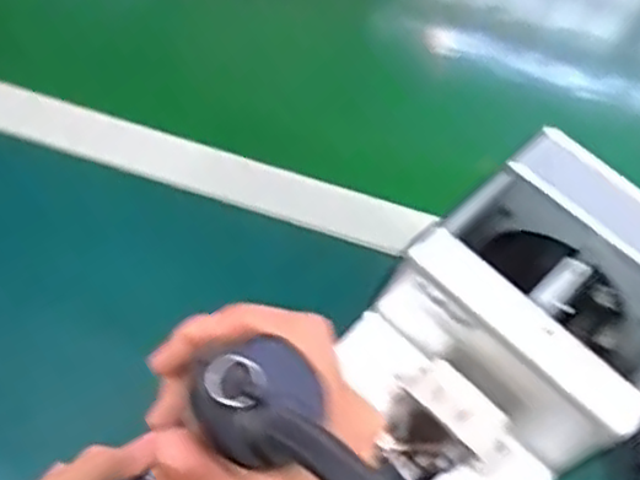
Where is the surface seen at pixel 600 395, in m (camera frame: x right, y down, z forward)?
(0.120, 0.070, 0.383)

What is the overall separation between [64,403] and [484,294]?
0.359 meters

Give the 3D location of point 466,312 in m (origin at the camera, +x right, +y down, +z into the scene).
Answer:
(0.067, 0.035, 0.403)

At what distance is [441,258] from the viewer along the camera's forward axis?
0.409 metres

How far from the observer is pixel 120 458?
0.397m

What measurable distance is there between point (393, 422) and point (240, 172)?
0.248 metres

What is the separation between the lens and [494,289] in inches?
15.86

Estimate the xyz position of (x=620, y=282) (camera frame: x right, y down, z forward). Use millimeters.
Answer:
(155, 23, 462)

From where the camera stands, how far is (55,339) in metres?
0.589

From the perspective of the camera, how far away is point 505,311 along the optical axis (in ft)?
1.306

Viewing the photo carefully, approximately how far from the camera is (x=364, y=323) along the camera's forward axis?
0.452 meters

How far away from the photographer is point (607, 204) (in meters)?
0.452

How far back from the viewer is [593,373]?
385 millimetres

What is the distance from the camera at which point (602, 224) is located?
0.450m
